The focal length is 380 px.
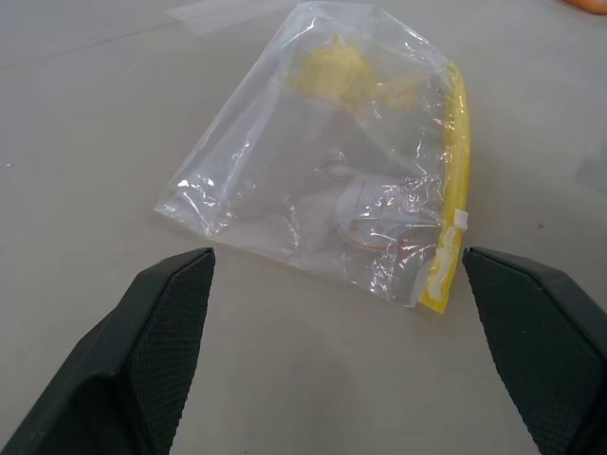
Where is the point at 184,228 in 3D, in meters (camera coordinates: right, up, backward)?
(-0.051, 0.001, -0.159)

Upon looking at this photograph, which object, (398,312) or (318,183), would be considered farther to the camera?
(318,183)

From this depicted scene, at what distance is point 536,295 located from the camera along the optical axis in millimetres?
72

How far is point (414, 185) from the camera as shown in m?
0.196

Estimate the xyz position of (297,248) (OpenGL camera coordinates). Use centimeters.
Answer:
(-0.3, -0.8, -16.2)

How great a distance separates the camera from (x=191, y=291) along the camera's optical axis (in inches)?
3.30

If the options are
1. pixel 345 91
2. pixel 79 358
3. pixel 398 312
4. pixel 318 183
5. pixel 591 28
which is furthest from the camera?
pixel 591 28

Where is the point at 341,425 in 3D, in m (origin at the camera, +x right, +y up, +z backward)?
(0.010, -0.054, -0.102)

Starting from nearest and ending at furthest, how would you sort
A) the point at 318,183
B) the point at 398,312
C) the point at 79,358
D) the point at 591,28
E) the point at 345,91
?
the point at 79,358, the point at 398,312, the point at 318,183, the point at 345,91, the point at 591,28

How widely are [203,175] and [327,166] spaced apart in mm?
65

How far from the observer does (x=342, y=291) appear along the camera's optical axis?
150 millimetres

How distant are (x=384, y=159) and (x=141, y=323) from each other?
17.3 centimetres

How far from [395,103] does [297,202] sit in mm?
118

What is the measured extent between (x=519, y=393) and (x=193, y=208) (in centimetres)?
13.8

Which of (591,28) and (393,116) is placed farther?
(591,28)

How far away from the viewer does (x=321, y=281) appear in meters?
0.151

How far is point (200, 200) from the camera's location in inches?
6.73

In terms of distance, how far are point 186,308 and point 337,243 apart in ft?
0.311

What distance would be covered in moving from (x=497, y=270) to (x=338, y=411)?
0.193ft

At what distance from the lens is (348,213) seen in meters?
0.180

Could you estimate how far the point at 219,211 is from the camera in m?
0.168

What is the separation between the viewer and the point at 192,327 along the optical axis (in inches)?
3.31

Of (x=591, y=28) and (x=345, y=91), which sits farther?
(x=591, y=28)
